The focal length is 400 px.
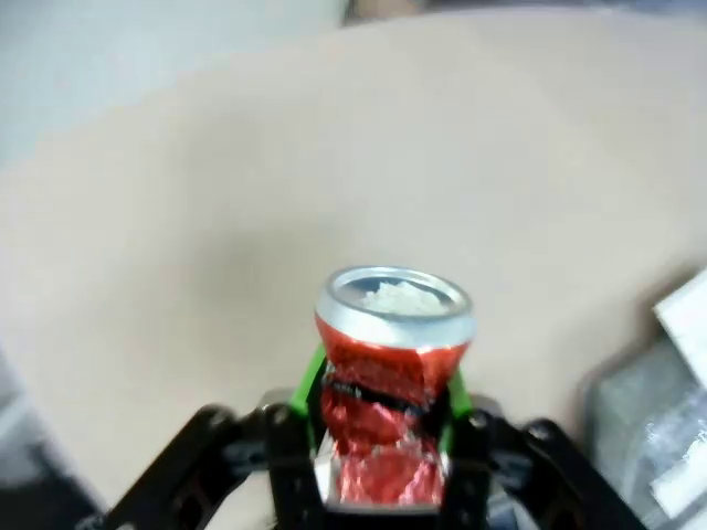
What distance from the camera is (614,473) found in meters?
0.271

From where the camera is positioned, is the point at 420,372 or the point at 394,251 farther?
the point at 394,251

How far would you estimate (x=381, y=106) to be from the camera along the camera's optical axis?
0.259m

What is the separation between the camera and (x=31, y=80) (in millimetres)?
222

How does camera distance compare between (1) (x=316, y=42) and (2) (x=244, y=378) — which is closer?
(1) (x=316, y=42)

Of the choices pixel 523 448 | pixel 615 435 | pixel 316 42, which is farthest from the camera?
pixel 615 435

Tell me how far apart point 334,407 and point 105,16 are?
31.9 centimetres

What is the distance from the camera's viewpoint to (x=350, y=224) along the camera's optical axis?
10.89 inches

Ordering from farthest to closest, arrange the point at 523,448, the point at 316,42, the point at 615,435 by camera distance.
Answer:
the point at 615,435
the point at 316,42
the point at 523,448

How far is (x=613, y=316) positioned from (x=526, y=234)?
13.9 cm

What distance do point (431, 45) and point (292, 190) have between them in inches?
5.69

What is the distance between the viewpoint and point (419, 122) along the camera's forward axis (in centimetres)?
26.5

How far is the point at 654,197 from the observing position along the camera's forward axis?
30.5cm

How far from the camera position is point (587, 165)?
28.8 centimetres

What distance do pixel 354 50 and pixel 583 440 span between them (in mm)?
416

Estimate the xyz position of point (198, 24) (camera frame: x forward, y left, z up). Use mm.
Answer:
(237, 112, 178)

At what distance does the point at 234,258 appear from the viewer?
0.892ft

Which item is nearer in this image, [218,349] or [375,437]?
[375,437]

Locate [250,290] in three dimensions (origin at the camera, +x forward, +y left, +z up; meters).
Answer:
(0.279, 0.073, -0.014)

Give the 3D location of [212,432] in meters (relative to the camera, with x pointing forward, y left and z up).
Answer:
(0.101, 0.039, -0.045)

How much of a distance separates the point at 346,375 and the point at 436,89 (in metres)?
0.224

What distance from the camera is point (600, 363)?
0.337 m

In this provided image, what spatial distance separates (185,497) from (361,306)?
0.242 feet
